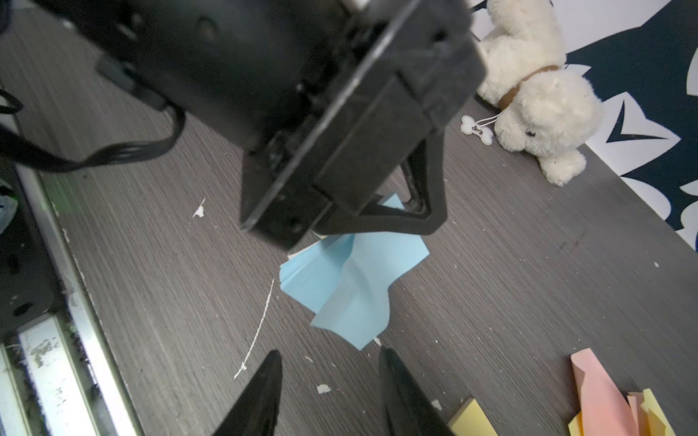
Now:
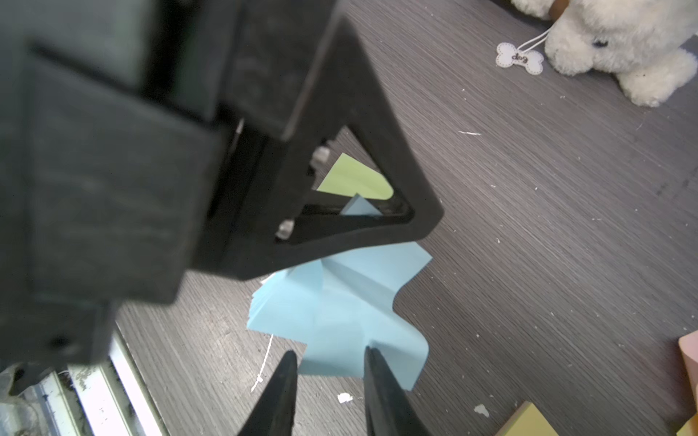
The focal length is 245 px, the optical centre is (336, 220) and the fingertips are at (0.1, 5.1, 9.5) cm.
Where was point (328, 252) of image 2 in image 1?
[372, 228]
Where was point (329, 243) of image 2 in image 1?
[376, 221]
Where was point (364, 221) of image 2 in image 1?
[396, 212]
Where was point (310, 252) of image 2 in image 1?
[365, 228]
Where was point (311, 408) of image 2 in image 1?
[292, 397]
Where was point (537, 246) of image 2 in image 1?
[482, 275]
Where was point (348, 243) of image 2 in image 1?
[384, 225]
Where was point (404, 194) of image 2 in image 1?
[428, 196]
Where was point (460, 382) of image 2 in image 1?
[421, 380]
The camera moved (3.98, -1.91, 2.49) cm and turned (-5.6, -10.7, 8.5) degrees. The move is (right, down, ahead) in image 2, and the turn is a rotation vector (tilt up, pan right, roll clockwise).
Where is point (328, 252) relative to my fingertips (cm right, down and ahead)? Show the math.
Same point in image 1: (372, 228)
Lens distortion: small
Without the rotation = (372, 228) rotated by (5.6, 10.7, -8.5) degrees = (420, 195)
Shift in x = 420 − 328 = 92 px
Pixels from centre = 420 − 336 = 84 px
Depth = (focal length × move right − pixels from centre × move ahead) / shift = (245 × 3.98 − 84 × 2.49) / 92 = (975.1 − 209.16) / 92 = 765.94 / 92 = 8.3 cm
Right of the camera = (x − centre x) × depth / focal length = (328 − 336) × 8.3 / 245 = -0.3 cm
Down from the camera = (y − centre y) × depth / focal length = (252 − 220) × 8.3 / 245 = 1.1 cm
From the fingertips = (right, down, depth) − fingertips = (-0.3, 1.1, 8.3) − (0.1, 5.1, 9.5) = (-0.4, -4.0, -1.2) cm
Would closing now pinch that exact spot? no
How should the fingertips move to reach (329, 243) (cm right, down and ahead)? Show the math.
Same point in image 1: (376, 221)
Lens distortion: small
Without the rotation = (376, 221) rotated by (5.6, 10.7, -8.5) degrees = (423, 187)
Shift in x = 423 − 329 = 94 px
Pixels from centre = 423 − 336 = 87 px
Depth = (focal length × move right − pixels from centre × move ahead) / shift = (245 × 3.98 − 87 × 2.49) / 94 = (975.1 − 216.63) / 94 = 758.47 / 94 = 8.1 cm
Right of the camera = (x − centre x) × depth / focal length = (329 − 336) × 8.1 / 245 = -0.2 cm
Down from the camera = (y − centre y) × depth / focal length = (243 − 220) × 8.1 / 245 = 0.8 cm
From the fingertips = (right, down, depth) − fingertips = (-0.2, 0.8, 8.1) − (0.1, 5.1, 9.5) = (-0.3, -4.3, -1.4) cm
Would closing now pinch that exact spot? no
